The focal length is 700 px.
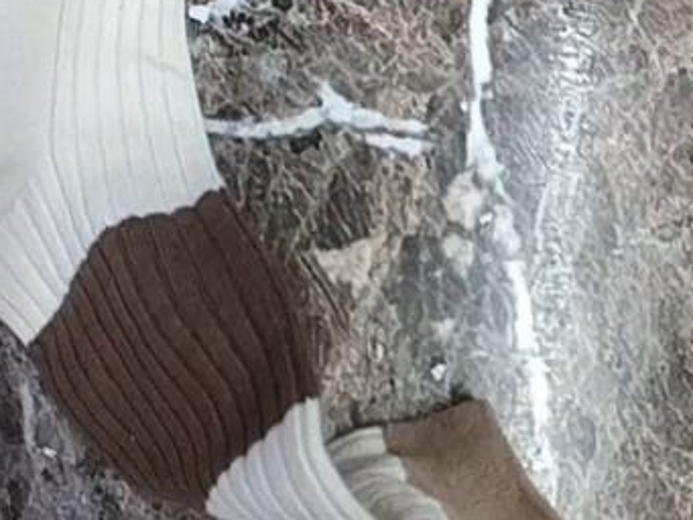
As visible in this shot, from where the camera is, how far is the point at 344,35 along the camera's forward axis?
0.18 metres

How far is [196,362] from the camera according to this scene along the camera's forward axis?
146mm

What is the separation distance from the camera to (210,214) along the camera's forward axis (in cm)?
15.6

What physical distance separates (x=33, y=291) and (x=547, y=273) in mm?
135

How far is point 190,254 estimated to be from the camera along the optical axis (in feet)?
0.50

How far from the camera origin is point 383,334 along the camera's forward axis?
0.586 ft

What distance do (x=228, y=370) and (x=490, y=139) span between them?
0.302 ft

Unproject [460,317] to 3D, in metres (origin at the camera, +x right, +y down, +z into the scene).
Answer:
(0.029, 0.015, 0.180)

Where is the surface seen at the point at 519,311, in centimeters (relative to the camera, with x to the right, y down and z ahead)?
(4.5, 1.4, 18.0)

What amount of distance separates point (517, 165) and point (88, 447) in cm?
13.7

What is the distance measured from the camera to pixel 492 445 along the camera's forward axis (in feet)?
0.55

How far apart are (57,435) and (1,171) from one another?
70 mm

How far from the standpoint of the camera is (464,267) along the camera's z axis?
18.0cm

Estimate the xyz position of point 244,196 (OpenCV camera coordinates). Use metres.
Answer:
(-0.026, -0.016, 0.178)

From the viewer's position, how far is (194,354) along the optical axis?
0.15 metres

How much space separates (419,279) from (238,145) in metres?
0.06

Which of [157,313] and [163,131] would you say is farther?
[163,131]

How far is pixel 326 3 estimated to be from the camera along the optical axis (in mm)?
181

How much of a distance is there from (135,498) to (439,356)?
0.09 metres

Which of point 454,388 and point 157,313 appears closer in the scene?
point 157,313
